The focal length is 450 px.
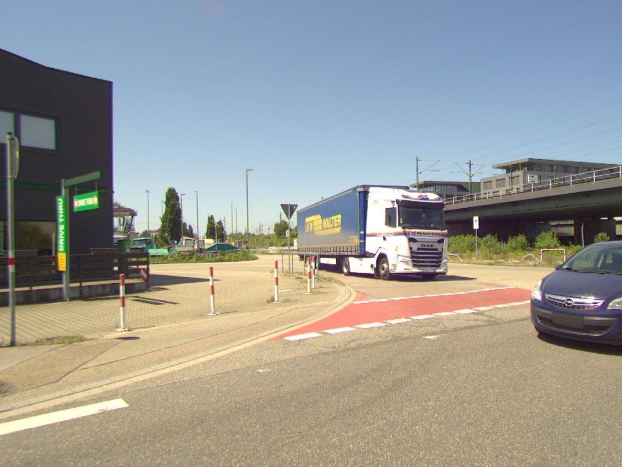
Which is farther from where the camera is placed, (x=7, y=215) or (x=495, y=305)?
(x=7, y=215)

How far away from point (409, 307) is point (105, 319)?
663cm

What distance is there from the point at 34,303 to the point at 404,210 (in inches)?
572

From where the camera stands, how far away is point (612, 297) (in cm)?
571

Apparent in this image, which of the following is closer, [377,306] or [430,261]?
[377,306]

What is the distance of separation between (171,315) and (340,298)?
4121 mm

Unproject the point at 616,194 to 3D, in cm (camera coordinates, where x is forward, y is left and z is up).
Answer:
(3997, -2776, 337)

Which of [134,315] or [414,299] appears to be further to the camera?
[414,299]

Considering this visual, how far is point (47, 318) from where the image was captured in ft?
33.5

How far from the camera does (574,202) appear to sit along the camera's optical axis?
4472 cm

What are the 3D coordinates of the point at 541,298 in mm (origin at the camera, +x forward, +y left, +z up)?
(6519, -3400, -913)

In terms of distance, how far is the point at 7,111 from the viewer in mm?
14883

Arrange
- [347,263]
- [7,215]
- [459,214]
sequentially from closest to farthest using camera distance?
[7,215]
[347,263]
[459,214]

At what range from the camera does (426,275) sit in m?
19.7

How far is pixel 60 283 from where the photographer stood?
13.1 meters

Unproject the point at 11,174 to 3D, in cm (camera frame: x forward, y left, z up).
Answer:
(1484, 960, 181)

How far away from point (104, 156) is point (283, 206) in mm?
7985

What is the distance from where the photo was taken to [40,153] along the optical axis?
1535cm

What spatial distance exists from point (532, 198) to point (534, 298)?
161ft

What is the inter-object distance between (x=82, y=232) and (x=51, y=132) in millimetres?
3414

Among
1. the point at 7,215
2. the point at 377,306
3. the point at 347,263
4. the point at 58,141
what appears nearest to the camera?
the point at 377,306

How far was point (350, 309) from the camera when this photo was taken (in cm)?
952

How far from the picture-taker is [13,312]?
11032 millimetres
